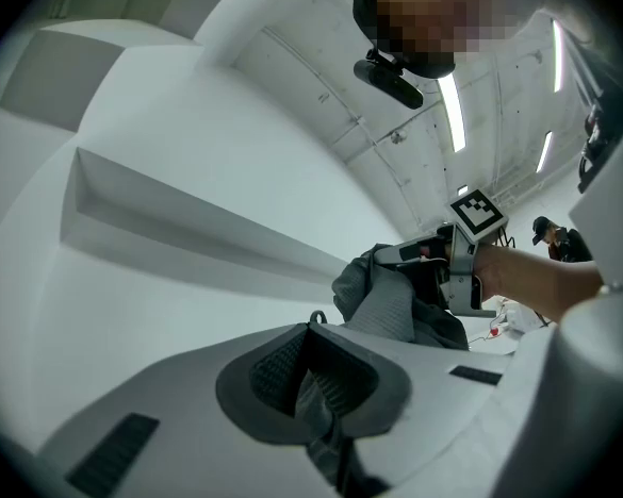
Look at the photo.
the spot at [224, 249] z-depth: 45.0 centimeters.
estimated 3D distance, the spot at [248, 195] to the spot at [417, 192]: 330.9 centimeters.
less depth (the spot at [253, 299] vs the spot at [424, 253]): The spot at [424, 253].
